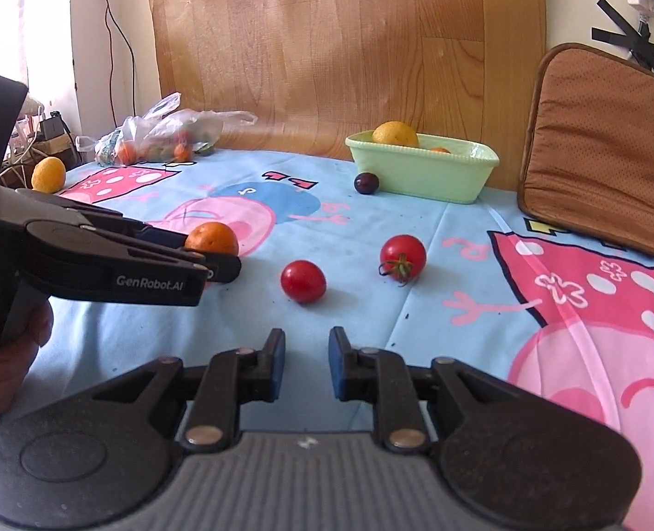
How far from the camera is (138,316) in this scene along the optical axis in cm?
18.3

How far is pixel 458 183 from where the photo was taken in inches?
12.81

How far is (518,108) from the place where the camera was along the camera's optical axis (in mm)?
384

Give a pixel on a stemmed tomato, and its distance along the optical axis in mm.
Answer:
(404, 257), 199 mm

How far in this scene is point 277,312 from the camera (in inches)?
7.48

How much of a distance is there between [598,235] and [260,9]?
586 millimetres

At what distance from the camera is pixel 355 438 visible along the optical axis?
0.057 meters

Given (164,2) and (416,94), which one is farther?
(164,2)

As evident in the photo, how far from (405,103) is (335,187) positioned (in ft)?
0.673

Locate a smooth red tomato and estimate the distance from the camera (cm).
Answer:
(303, 281), 18.5 cm

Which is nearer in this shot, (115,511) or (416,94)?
(115,511)

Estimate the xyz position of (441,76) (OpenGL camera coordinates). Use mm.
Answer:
(165, 262, -410)

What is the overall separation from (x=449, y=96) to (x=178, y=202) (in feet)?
1.262

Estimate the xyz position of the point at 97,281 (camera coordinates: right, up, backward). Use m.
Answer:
(-0.082, -0.006, -0.104)

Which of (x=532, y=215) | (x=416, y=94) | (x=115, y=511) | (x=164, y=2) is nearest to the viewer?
(x=115, y=511)

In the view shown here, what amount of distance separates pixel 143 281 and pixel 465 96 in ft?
1.523

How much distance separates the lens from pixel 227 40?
514 mm

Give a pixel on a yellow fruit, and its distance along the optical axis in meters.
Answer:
[49,174], 0.392 meters

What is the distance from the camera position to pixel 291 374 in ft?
0.499

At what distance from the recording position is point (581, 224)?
0.269 meters
